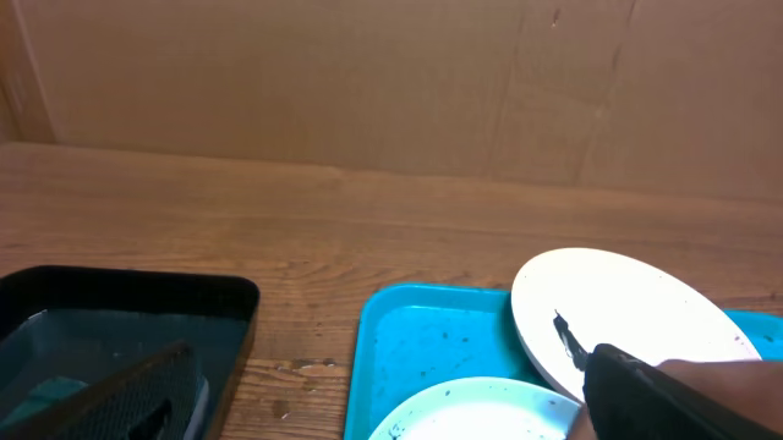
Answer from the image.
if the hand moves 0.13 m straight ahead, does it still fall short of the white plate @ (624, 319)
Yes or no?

yes

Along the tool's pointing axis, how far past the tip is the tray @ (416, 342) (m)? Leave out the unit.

0.171

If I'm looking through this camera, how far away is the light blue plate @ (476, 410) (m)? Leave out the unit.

0.257

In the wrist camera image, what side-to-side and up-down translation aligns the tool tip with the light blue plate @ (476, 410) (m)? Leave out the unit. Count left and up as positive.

-0.055, -0.151

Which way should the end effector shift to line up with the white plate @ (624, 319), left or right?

right

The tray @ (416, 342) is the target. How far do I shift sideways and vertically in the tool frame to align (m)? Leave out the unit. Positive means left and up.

-0.019, -0.154

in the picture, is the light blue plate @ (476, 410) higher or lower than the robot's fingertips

lower

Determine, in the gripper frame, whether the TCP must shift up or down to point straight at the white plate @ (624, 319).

down

